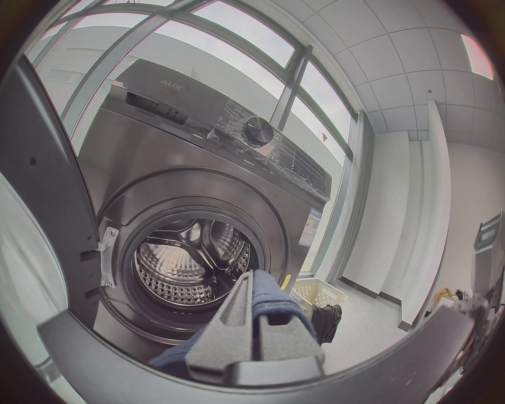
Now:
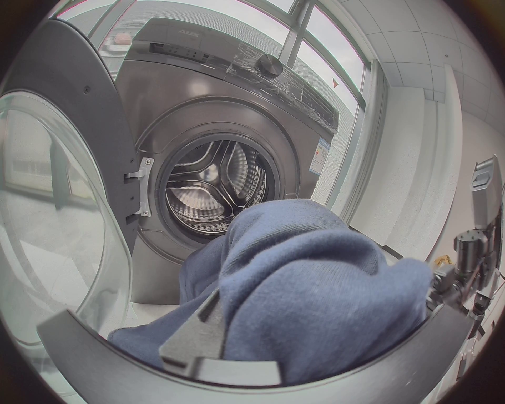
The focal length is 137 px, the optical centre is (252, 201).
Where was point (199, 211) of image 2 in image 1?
[177, 271]
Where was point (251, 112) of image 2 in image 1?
[235, 186]
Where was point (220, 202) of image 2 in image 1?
[200, 263]
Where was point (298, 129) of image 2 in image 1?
[287, 202]
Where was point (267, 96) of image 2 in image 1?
[253, 168]
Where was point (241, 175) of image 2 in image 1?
[224, 238]
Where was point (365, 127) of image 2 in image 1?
[354, 178]
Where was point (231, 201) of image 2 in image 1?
[213, 263]
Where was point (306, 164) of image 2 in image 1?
[295, 238]
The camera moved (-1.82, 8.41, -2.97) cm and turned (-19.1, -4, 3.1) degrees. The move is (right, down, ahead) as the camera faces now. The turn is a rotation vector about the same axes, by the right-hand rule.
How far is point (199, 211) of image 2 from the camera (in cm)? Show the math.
Same point in image 1: (177, 271)
Lens distortion: too large to triangulate
Estimated depth ≈ 60.4 cm
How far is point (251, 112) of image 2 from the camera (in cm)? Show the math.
Same point in image 1: (235, 186)
Lens distortion: too large to triangulate
Estimated depth ≈ 27.0 cm
